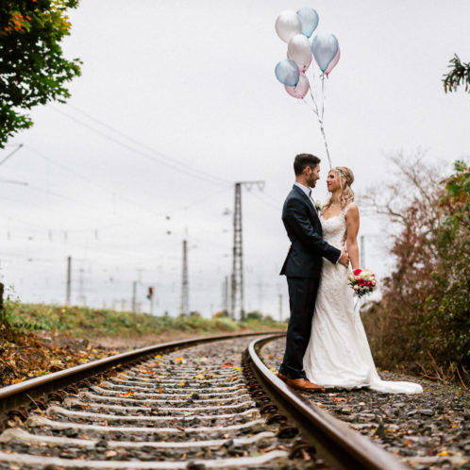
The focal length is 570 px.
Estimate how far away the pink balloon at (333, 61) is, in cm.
678.1
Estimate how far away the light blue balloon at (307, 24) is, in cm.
707.0
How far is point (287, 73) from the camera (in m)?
6.637
